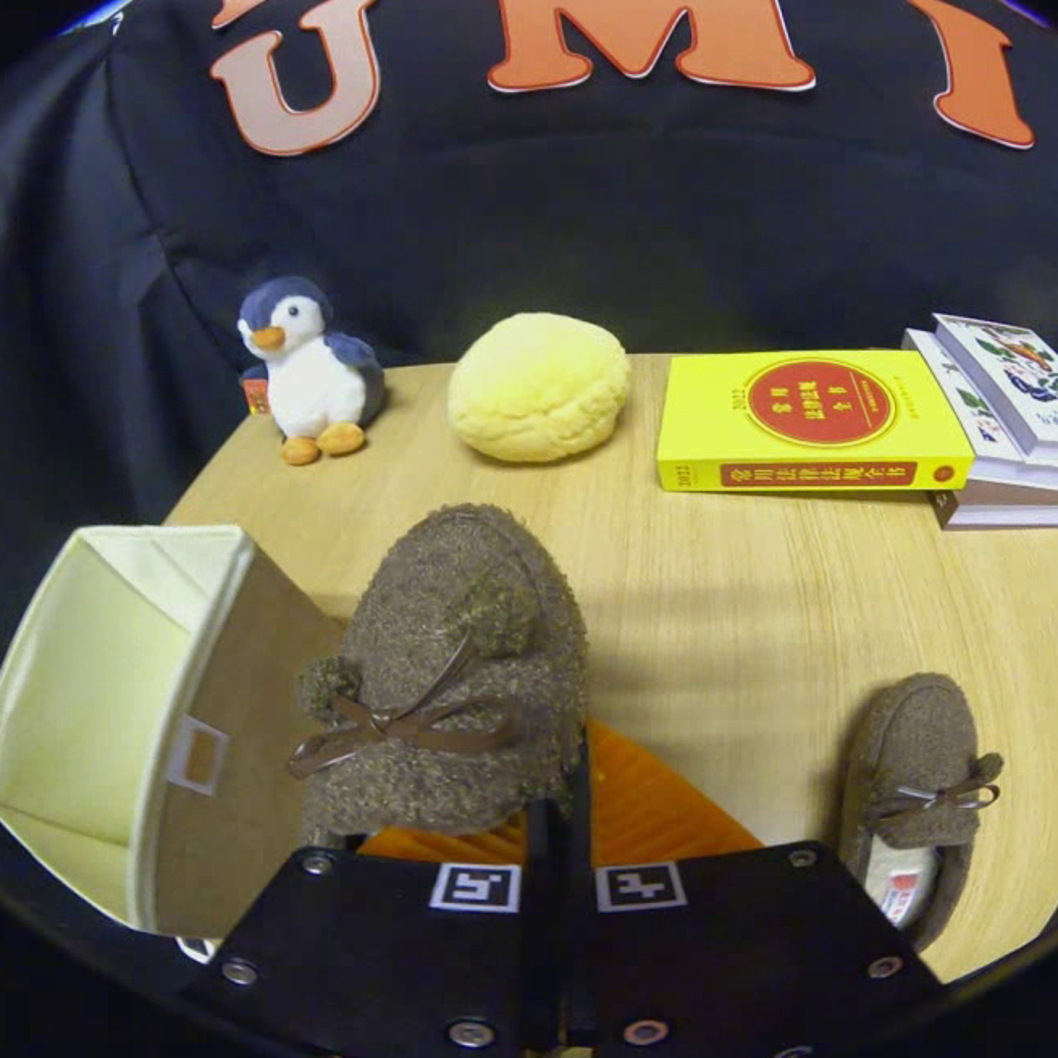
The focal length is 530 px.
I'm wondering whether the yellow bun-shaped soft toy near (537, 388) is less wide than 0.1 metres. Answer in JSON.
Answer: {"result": false}
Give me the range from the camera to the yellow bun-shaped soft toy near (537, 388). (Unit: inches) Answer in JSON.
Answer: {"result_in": 17}
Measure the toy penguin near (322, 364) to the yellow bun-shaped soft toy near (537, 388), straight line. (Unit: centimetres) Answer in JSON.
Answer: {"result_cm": 25}
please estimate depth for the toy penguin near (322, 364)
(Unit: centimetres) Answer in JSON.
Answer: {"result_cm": 50}
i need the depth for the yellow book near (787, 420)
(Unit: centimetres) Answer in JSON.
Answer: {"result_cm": 40}
